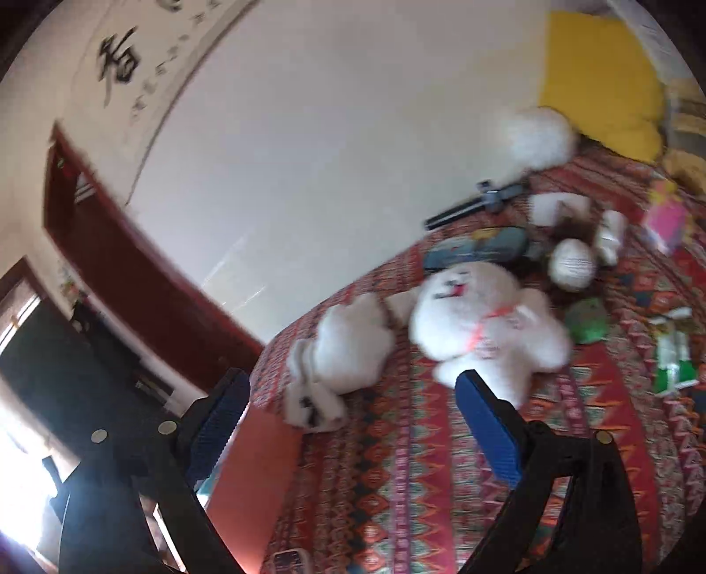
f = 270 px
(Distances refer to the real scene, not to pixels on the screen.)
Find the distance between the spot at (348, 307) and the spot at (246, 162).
509 mm.
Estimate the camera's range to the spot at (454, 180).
606 mm.
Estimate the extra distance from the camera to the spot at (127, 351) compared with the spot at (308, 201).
729 mm.
